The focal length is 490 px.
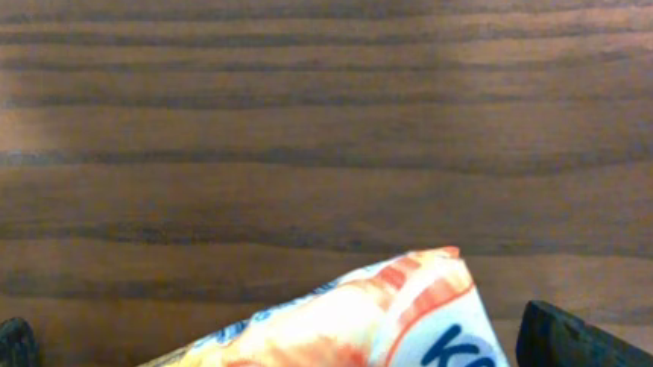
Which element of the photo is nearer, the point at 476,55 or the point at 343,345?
the point at 343,345

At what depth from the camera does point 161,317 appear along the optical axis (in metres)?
0.095

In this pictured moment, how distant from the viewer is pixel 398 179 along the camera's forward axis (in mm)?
110

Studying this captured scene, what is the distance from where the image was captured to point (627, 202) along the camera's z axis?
4.80 inches

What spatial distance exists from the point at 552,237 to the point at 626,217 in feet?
0.063

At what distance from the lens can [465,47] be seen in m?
0.117

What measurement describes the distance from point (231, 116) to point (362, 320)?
0.172ft

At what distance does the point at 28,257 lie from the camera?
3.55 inches

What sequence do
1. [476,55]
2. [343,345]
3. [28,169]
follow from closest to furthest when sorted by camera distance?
[343,345], [28,169], [476,55]

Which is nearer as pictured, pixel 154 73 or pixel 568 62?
pixel 154 73

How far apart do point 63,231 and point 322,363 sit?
59 mm

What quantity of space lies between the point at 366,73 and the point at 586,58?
54 mm

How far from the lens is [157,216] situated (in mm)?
97

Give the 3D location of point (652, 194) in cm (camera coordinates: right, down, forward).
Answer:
(7.4, 0.3, 12.4)

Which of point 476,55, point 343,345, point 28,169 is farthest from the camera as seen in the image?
point 476,55

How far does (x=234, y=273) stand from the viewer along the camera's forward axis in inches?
3.92

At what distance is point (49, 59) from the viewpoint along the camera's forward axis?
3.73 inches

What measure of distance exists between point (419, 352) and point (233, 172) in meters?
0.051

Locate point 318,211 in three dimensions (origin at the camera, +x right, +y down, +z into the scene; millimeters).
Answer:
(-2, 6, 105)

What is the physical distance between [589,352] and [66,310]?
0.297 feet

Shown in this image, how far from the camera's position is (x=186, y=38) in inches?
4.01

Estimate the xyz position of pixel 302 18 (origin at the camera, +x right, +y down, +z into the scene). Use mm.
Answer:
(-5, -36, 108)
